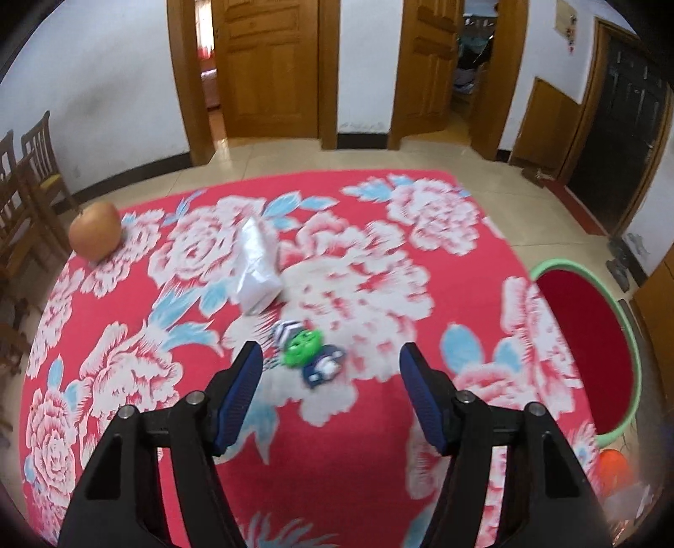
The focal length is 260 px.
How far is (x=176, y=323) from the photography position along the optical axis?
16.9cm

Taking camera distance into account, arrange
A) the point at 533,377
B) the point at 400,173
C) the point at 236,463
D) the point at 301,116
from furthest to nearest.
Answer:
the point at 301,116 → the point at 400,173 → the point at 533,377 → the point at 236,463

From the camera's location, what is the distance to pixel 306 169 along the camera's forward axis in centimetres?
141.5

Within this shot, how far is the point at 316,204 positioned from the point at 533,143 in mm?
2445

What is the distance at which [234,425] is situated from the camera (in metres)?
0.073

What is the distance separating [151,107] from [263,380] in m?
1.852

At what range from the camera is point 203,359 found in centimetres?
15.3

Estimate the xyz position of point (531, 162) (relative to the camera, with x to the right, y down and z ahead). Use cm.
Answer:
(183.1, -107.6, 168.9)

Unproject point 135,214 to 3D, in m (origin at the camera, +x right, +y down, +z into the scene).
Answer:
(-0.265, -0.086, 0.263)

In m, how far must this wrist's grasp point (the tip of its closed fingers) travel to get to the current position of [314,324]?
0.045

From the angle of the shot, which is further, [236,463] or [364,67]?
[364,67]

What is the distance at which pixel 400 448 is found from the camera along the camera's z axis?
122 mm

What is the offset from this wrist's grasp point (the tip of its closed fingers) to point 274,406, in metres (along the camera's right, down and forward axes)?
(-0.035, 0.041, 0.007)

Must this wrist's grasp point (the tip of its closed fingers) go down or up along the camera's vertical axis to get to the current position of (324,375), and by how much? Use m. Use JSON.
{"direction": "down", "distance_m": 0.020}

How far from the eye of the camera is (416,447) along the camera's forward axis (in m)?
0.122

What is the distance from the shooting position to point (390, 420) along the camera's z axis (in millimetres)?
133

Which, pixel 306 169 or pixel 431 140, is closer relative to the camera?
pixel 306 169

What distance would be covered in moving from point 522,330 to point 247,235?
0.232 metres

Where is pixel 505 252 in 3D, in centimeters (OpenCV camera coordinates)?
(17.8, -2.7, 22.5)

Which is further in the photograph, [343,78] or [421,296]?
[343,78]

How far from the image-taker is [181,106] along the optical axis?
1.136 meters

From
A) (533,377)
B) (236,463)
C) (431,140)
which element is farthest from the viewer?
(431,140)

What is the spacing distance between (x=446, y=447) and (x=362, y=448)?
7.9 cm

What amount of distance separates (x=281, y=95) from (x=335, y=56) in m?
0.547

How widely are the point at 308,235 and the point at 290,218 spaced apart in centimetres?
3.2

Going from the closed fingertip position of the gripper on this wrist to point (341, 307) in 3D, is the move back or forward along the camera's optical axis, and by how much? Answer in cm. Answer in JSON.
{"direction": "forward", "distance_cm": 5.3}

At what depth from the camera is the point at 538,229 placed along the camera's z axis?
1172mm
